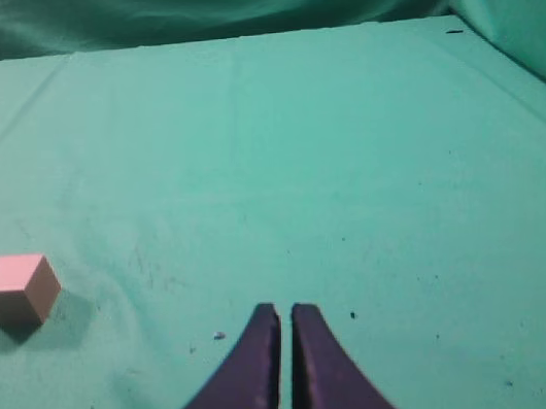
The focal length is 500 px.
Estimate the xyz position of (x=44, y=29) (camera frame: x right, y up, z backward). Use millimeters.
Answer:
(-308, 237, -694)

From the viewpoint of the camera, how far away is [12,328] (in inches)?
12.39

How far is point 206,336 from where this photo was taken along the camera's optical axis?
29.2cm

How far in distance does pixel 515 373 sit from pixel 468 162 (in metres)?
0.19

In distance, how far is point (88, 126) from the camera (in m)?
0.52

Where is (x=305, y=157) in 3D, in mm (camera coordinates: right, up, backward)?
(28, 40, -429)

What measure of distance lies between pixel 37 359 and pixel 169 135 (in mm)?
250

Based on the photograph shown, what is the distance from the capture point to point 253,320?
4.16 inches

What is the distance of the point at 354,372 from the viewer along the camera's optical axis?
0.09m

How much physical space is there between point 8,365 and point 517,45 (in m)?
0.54

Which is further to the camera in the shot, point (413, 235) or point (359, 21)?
point (359, 21)

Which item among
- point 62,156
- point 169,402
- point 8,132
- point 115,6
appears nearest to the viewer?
point 169,402

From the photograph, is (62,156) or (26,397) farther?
(62,156)

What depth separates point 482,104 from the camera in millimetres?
466

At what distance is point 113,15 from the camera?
0.68 metres

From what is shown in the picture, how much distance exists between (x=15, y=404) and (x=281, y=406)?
141 millimetres

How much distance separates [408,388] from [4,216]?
0.33m

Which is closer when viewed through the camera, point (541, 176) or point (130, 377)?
point (130, 377)

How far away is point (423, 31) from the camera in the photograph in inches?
24.48

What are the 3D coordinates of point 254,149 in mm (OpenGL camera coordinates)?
(-16, 48, -448)

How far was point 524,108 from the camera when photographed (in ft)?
1.48

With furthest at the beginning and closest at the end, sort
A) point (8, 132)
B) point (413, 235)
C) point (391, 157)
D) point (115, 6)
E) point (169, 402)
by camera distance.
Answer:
point (115, 6), point (8, 132), point (391, 157), point (413, 235), point (169, 402)

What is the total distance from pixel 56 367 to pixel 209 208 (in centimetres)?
15.1
